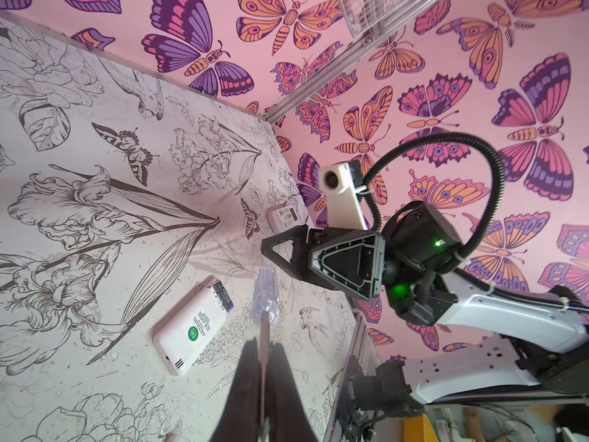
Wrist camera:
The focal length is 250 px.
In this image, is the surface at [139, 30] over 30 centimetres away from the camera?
yep
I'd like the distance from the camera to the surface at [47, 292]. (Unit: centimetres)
20 centimetres
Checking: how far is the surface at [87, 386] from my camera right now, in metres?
0.20 metres
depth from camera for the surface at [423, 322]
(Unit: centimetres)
37 centimetres
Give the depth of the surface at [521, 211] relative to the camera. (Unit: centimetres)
72 centimetres
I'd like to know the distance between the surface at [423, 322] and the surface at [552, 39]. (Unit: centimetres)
72 centimetres
